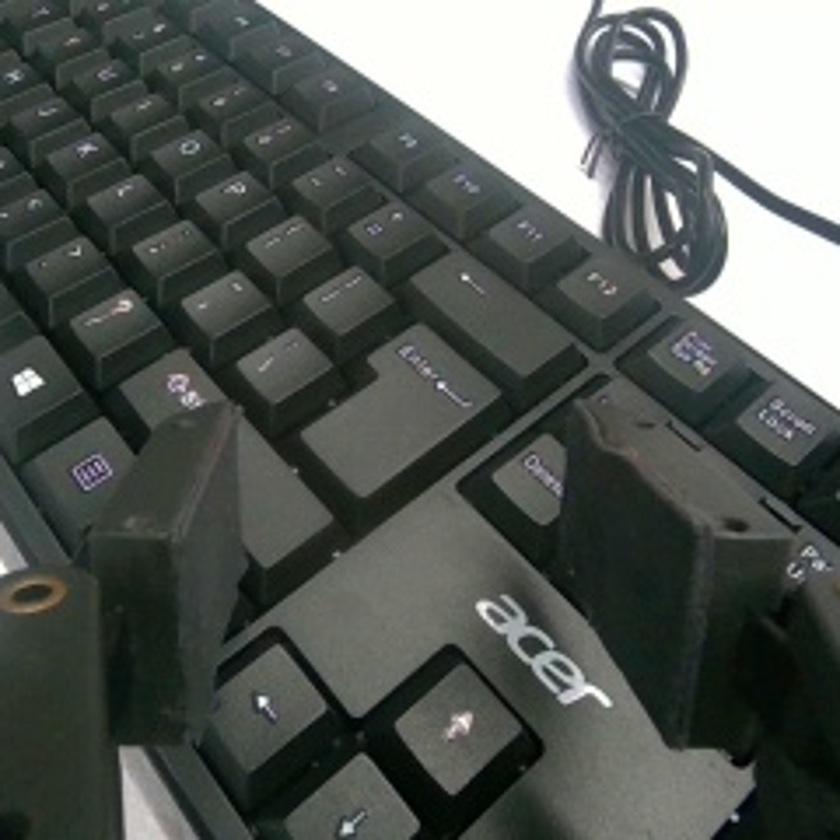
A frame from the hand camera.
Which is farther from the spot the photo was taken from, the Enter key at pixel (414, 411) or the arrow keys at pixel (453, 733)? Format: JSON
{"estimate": "Enter key"}
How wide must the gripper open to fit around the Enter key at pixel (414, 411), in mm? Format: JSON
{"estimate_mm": 20}
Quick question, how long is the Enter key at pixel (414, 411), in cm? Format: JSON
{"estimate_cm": 3.5}
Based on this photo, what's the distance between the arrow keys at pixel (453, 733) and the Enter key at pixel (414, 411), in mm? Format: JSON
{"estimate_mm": 53}
